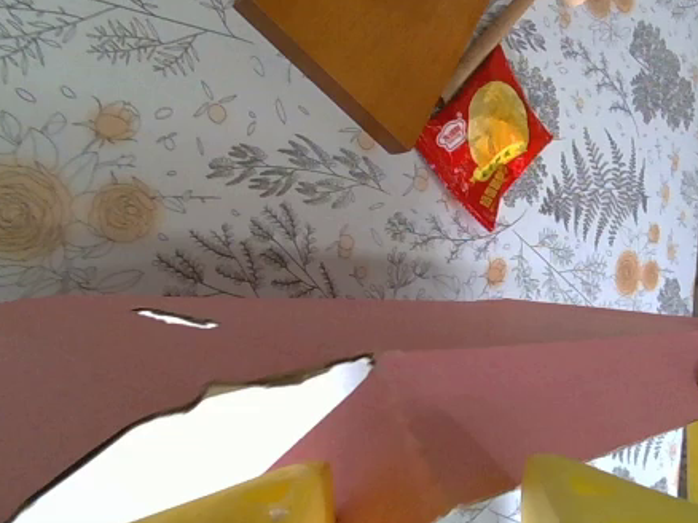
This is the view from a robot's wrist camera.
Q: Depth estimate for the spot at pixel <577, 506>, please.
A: 7 cm
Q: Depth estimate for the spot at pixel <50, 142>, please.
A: 27 cm
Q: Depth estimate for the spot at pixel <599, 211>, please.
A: 50 cm
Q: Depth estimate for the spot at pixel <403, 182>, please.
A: 38 cm
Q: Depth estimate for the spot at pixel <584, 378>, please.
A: 13 cm
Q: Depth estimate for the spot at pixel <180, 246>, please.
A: 30 cm
